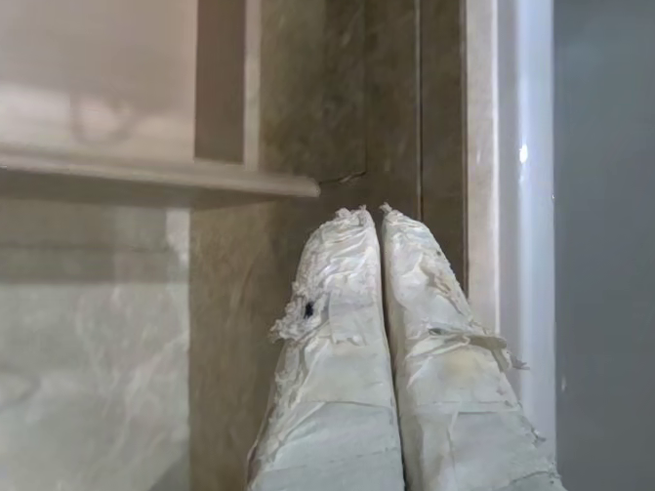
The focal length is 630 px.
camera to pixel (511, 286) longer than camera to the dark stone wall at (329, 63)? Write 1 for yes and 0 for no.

0

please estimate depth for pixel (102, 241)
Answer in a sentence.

Pixel (102, 241) lies at roughly 0.835m from the camera.

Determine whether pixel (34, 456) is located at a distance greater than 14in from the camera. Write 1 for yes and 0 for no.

1

